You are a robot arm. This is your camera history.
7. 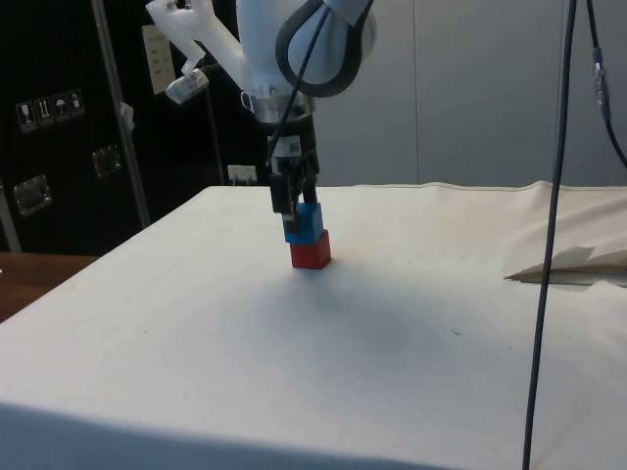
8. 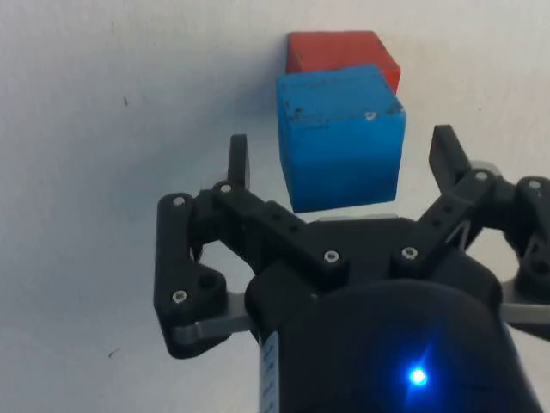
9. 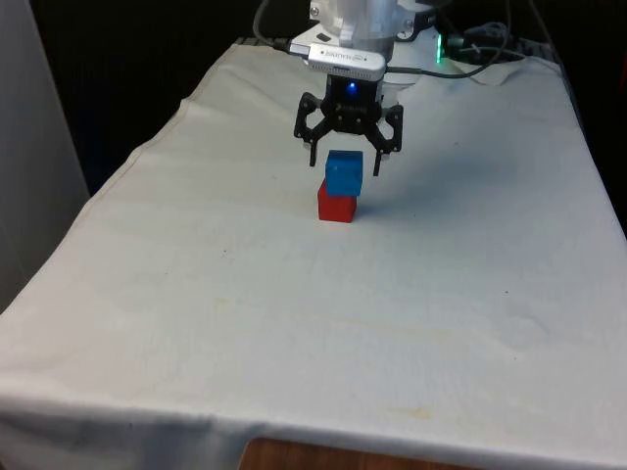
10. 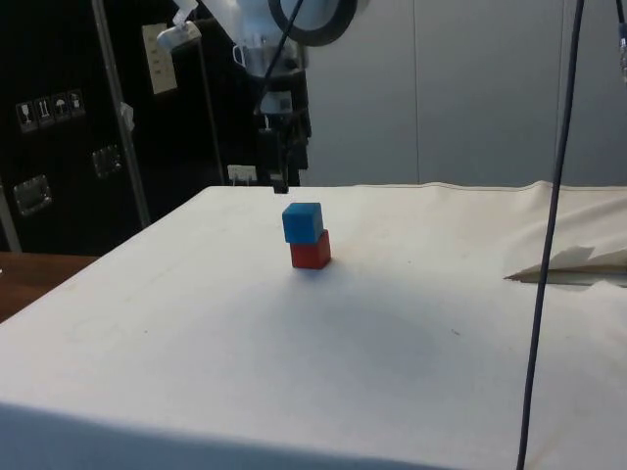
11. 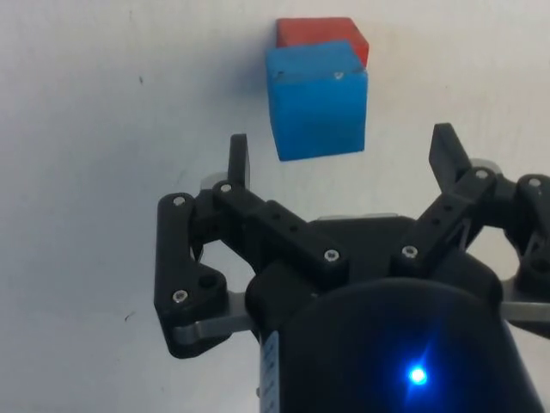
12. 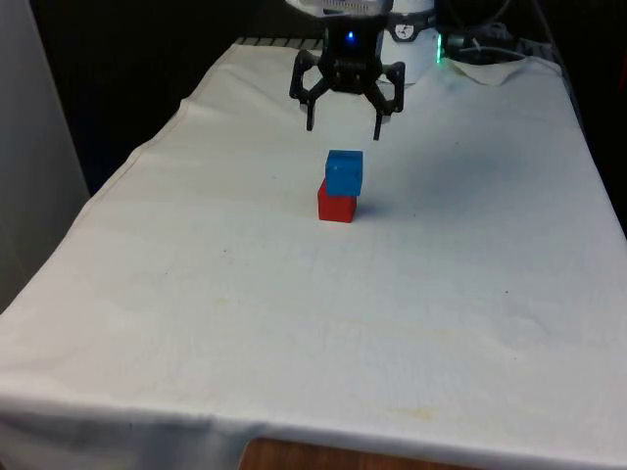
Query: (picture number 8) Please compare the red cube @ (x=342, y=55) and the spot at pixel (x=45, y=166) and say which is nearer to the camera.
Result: That's the red cube @ (x=342, y=55).
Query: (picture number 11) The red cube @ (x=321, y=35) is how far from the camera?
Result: Roughly 325 mm.
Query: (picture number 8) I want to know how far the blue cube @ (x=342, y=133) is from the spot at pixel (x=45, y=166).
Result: About 210 mm, straight-line.
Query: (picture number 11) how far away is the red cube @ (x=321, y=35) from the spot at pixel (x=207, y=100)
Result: Roughly 98 mm.
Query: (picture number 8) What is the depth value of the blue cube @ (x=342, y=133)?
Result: It's 202 mm away.
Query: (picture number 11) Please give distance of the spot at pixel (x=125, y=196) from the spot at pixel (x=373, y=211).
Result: 211 mm or so.
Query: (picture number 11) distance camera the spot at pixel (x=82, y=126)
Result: Around 378 mm.
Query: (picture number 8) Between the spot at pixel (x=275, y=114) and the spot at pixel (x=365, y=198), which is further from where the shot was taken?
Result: The more distant is the spot at pixel (x=275, y=114).
